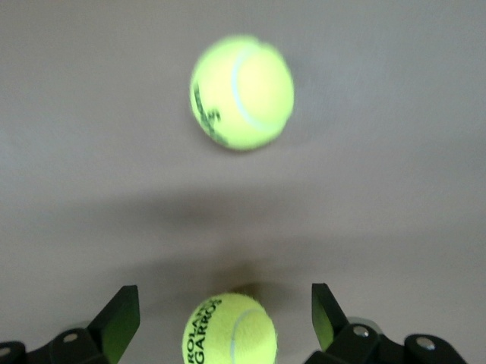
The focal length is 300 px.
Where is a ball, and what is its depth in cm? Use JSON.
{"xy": [241, 83], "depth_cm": 16.5}
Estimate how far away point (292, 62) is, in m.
0.219
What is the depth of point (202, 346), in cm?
19.2
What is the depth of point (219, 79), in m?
0.168
